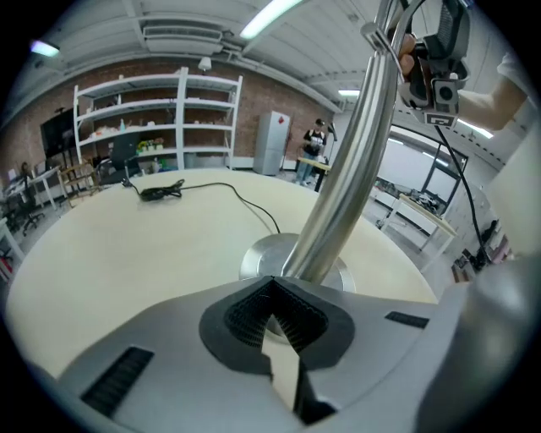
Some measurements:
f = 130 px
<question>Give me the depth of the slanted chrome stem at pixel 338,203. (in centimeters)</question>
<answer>Approximately 11.2 centimeters.</answer>
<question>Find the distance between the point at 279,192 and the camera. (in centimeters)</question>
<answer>Approximately 41.6 centimeters.</answer>
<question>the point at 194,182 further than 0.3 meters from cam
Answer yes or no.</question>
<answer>yes</answer>
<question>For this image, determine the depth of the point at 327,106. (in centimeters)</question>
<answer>About 354.5 centimeters.</answer>
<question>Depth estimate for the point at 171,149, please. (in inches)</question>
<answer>It's 70.4 inches away.</answer>
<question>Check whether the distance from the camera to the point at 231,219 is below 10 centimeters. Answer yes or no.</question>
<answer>no</answer>
